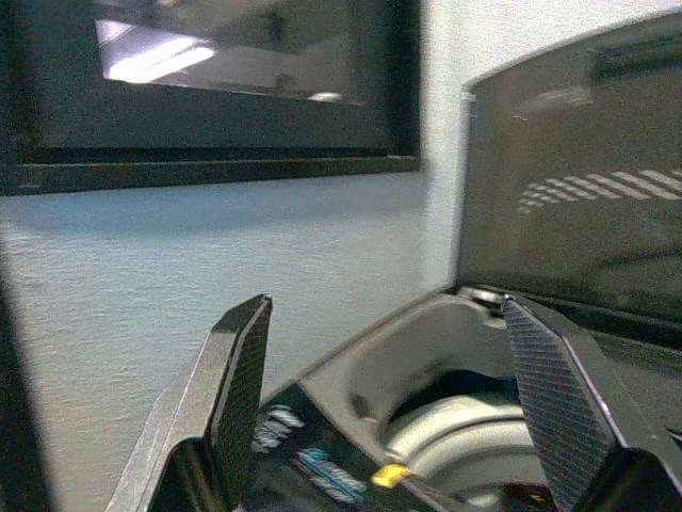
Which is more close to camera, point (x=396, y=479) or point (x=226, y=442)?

Point (x=226, y=442) is nearer the lens.

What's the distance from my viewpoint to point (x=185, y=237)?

It's 16.7in away.

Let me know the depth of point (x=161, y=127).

Its depth is about 16.4in.

